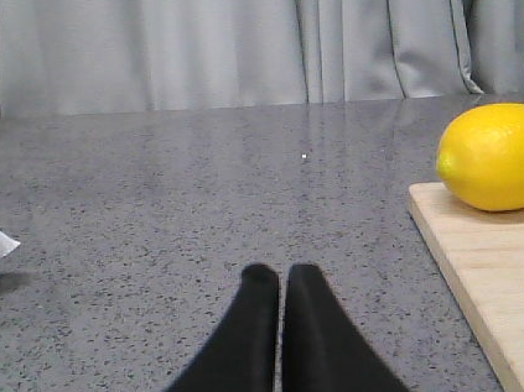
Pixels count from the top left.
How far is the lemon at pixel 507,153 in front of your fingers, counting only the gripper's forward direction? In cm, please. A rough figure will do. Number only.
22

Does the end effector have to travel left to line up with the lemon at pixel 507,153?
No

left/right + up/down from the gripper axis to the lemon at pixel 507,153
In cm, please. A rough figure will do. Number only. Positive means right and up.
13, -6

